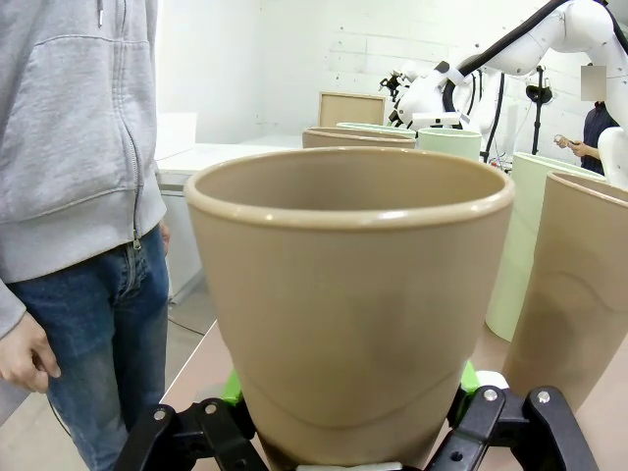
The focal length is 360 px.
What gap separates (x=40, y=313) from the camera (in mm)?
351

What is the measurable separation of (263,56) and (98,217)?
10.751ft

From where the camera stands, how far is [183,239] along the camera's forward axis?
81.03 inches

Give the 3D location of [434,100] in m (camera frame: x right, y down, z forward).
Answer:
(0.219, -0.261, 0.596)

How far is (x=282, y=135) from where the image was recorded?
3.264m

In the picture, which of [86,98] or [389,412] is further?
[86,98]

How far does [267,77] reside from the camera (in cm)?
325.2

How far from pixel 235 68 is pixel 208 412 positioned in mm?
2787

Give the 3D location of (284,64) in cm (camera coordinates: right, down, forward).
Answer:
(-31.0, -175.1, 319.8)

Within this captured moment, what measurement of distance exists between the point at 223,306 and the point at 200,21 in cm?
224.3

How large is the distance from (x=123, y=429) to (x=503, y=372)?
0.665 m

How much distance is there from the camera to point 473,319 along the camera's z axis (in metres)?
0.068

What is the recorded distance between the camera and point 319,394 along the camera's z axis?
68 millimetres

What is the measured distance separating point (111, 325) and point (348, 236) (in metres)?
0.548

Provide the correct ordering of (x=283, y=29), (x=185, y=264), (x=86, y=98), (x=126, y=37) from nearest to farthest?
(x=86, y=98), (x=126, y=37), (x=185, y=264), (x=283, y=29)

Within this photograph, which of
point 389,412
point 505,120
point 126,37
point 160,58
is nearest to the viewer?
point 389,412

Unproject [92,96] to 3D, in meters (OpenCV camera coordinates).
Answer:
(-0.267, -0.174, 0.342)

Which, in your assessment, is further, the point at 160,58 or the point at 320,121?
the point at 320,121

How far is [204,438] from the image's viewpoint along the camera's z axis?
8.4cm

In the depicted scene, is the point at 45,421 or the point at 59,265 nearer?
the point at 59,265

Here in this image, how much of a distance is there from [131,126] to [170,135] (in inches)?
33.05

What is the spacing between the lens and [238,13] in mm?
2308

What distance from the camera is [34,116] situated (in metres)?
0.283
